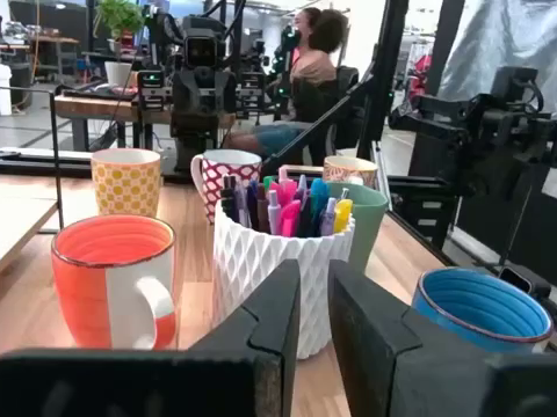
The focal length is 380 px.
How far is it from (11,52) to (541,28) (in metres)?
4.602

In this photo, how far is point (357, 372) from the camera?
78 mm

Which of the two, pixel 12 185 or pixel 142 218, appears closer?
pixel 142 218

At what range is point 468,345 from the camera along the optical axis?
0.060m

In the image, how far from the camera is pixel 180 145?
71.7cm

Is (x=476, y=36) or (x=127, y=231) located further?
(x=476, y=36)

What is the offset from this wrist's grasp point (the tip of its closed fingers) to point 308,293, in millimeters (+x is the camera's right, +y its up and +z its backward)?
(12, -47, -185)

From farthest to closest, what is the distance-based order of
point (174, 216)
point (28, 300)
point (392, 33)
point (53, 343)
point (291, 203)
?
1. point (392, 33)
2. point (174, 216)
3. point (28, 300)
4. point (53, 343)
5. point (291, 203)

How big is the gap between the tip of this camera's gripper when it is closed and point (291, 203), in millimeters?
180

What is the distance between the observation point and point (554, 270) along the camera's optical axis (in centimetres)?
172.5

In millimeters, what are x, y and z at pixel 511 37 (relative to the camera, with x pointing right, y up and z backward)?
(1178, 867, -1877)

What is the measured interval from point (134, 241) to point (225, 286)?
0.291 feet

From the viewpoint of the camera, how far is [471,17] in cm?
206.3

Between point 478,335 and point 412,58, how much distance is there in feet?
10.789

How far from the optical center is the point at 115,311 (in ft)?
0.855

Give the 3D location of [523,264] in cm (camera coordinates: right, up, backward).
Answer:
(124.3, -28.5, -187.0)

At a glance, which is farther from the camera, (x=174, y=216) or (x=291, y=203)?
(x=174, y=216)

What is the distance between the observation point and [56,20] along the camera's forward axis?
12.687ft

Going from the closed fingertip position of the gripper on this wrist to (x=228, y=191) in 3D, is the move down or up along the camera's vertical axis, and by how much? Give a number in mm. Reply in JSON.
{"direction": "up", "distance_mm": 34}

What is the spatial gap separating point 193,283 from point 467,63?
220.0cm

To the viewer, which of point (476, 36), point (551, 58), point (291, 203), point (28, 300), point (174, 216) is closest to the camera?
point (291, 203)

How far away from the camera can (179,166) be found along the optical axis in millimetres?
733

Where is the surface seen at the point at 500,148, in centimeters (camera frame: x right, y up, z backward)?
(43.6, 11.7, -72.8)

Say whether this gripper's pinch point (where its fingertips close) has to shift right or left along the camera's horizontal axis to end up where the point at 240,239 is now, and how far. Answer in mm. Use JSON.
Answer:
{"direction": "left", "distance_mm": 40}

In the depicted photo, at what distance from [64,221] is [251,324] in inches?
21.60

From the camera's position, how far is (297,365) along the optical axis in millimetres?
323

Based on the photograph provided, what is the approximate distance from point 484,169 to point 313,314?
25.21 inches
